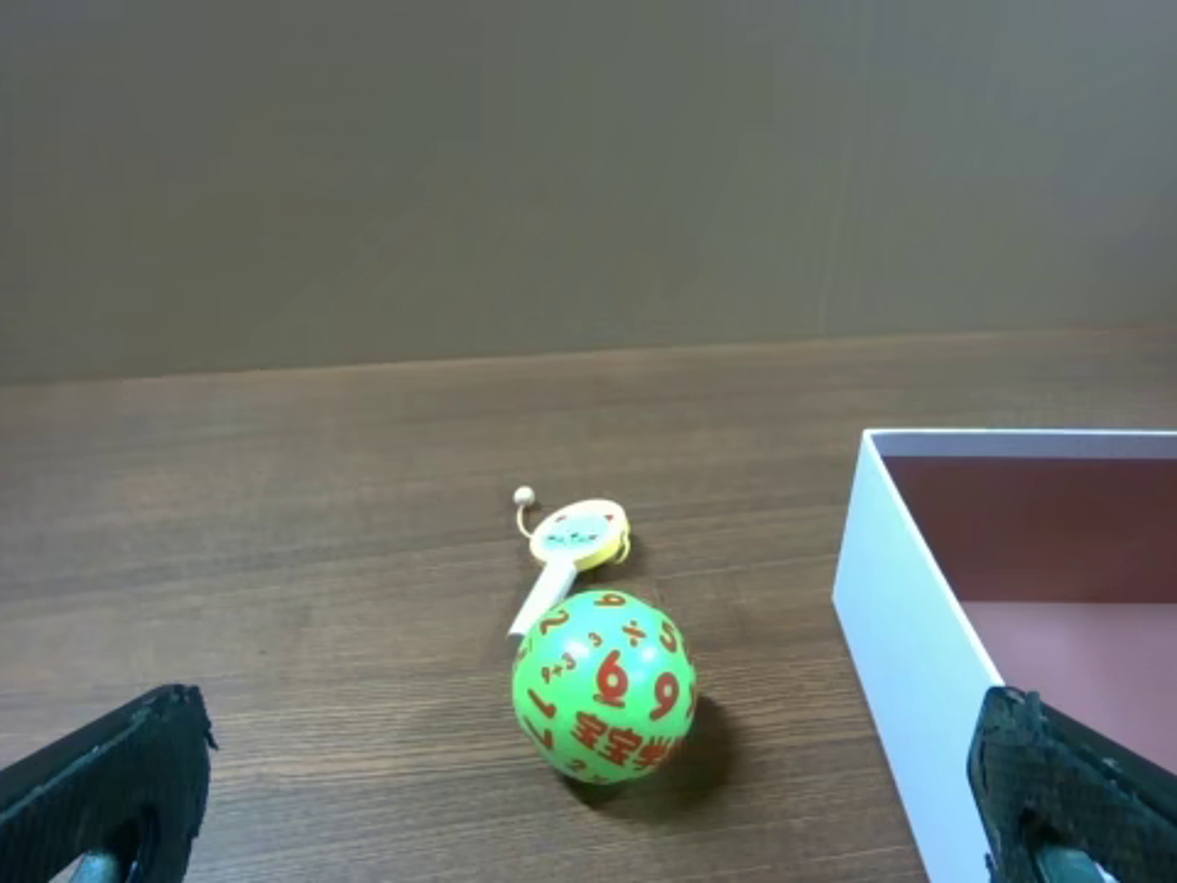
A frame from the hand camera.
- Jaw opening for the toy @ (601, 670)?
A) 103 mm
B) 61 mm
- B) 61 mm
